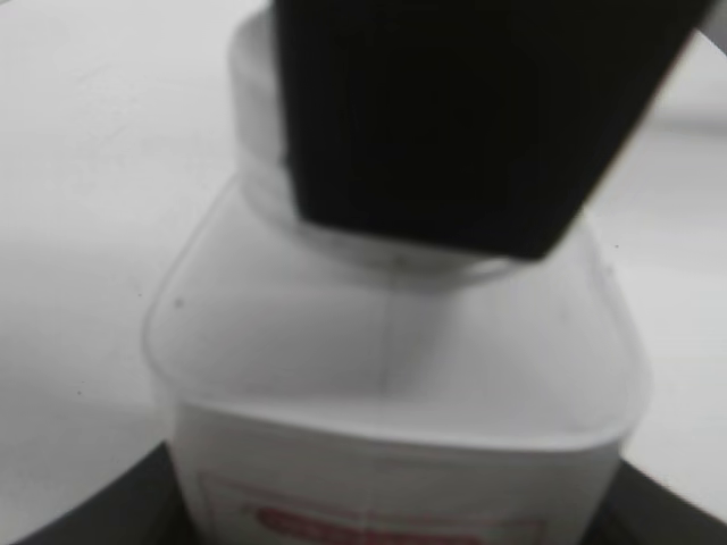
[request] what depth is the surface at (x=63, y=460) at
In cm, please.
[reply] It's 12.8 centimeters away.
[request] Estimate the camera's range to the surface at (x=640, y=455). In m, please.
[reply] The depth is 0.149 meters.
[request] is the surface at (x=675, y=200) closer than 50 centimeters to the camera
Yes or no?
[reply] Yes
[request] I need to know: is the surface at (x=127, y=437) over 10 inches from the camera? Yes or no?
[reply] No
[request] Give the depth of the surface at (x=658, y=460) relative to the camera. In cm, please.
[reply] I'd estimate 15.0 centimeters.
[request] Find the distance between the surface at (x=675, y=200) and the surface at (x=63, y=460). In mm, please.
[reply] Looks like 248 millimeters.
